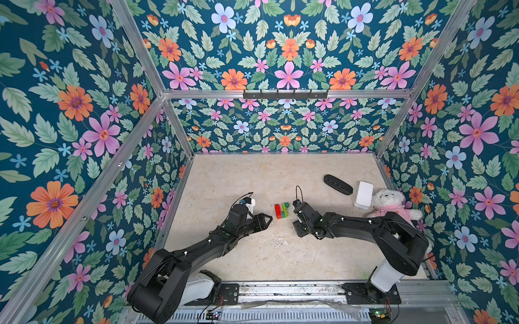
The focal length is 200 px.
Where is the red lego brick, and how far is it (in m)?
(278, 210), 0.955 m
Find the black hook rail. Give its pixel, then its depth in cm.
(261, 95), 93.7 cm
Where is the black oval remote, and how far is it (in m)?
(333, 182), 1.045 m
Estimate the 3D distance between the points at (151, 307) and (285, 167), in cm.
87.2
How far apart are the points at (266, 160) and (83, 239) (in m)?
0.842
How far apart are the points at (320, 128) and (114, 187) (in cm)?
97.9
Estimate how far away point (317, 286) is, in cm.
78.1
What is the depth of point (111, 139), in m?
0.690
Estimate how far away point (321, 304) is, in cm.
73.1
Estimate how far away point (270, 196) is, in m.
1.031
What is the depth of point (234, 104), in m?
1.008
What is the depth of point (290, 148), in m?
1.239
